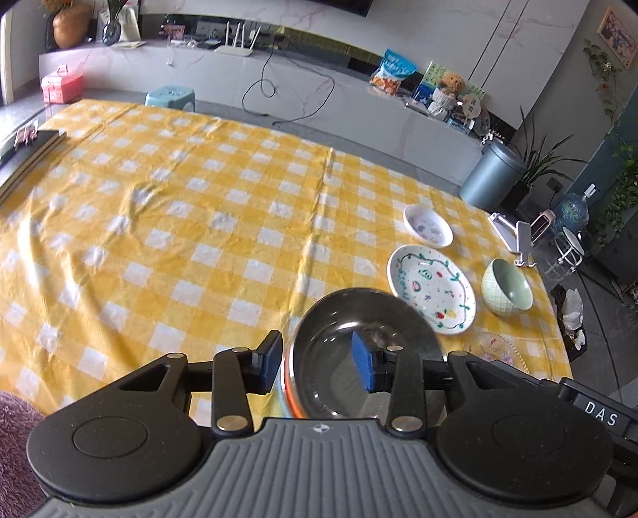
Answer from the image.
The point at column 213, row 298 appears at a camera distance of 28.0 cm.
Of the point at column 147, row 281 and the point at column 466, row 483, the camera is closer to the point at column 466, row 483.
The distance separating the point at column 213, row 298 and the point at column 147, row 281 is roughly 7.2 cm.
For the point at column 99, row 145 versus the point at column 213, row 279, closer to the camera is the point at column 213, row 279.
